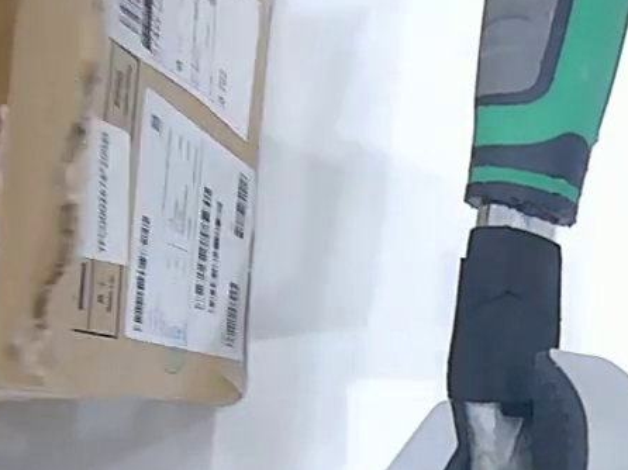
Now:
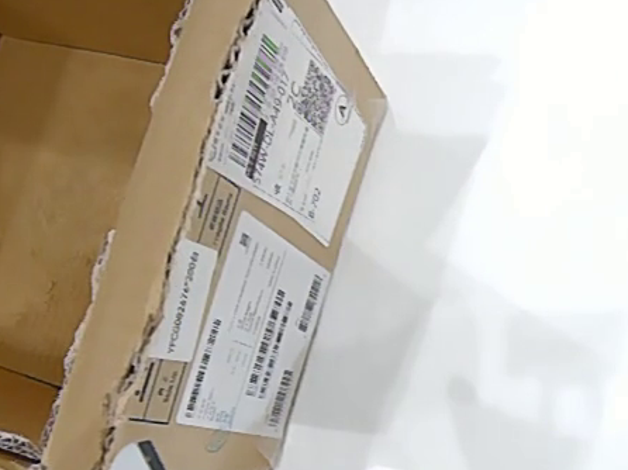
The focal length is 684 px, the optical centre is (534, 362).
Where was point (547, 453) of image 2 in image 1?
hidden
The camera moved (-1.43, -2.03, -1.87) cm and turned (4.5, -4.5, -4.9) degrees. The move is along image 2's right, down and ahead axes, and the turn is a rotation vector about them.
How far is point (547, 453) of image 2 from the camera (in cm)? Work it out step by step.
Same point in image 1: hidden, so can't triangulate
Depth by eye: about 37.0 cm
